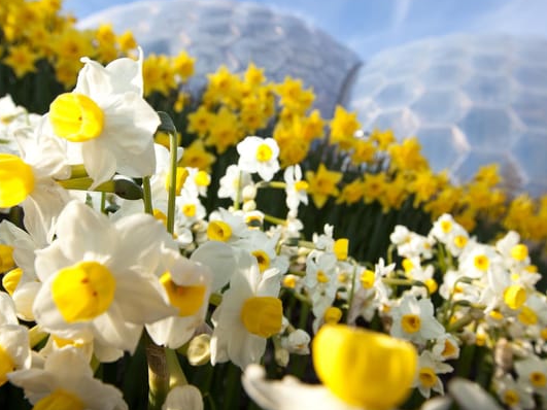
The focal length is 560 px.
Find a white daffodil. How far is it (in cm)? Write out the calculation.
Pixel: (102, 279)
Edge pixels: (100, 360), (106, 217)
Size in the image = √((106 - 100)² + (360 - 217)²) = 143 px
True size ≈ 4.0 cm
Distance = focal length · true size / size in the image = 560 · 4.0 / 143 = 15.7 cm
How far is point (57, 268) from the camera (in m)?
0.159
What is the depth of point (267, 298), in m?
0.186
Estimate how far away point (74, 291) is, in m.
0.155
